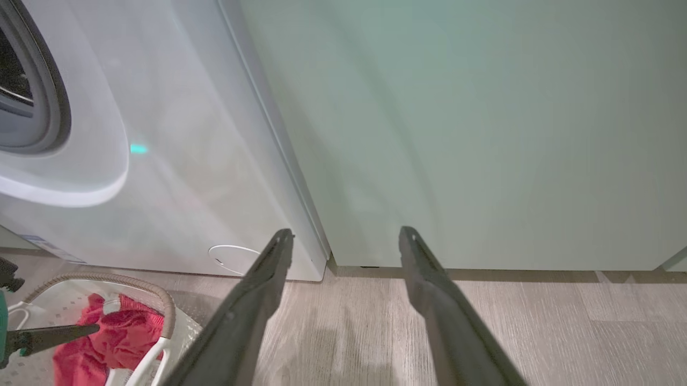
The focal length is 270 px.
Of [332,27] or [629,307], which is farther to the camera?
[629,307]

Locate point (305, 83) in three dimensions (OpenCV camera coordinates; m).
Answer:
(-0.025, -0.075, 0.174)

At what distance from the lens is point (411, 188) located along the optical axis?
0.799 feet

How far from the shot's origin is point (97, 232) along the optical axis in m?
0.402

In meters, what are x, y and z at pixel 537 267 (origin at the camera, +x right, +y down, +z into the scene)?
(0.258, 0.096, 0.338)

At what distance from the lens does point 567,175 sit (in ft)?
0.693

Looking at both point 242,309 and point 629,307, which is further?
point 629,307

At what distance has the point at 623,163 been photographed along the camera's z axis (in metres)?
0.196

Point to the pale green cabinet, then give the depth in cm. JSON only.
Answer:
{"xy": [482, 134], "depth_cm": 19.0}

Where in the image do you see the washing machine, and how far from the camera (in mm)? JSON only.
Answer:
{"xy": [187, 161], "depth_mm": 242}

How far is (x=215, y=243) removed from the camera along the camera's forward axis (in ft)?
1.232

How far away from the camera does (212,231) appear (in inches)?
13.65

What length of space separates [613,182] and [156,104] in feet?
1.242

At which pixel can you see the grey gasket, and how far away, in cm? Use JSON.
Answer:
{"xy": [53, 107], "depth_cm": 23.4}

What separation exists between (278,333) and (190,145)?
0.340 meters

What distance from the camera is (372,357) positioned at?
381mm

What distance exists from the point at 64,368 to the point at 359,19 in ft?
2.106

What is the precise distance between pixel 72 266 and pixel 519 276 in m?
0.990

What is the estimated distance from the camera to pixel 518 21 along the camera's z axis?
0.439 feet

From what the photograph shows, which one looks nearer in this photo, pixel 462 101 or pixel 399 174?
pixel 462 101
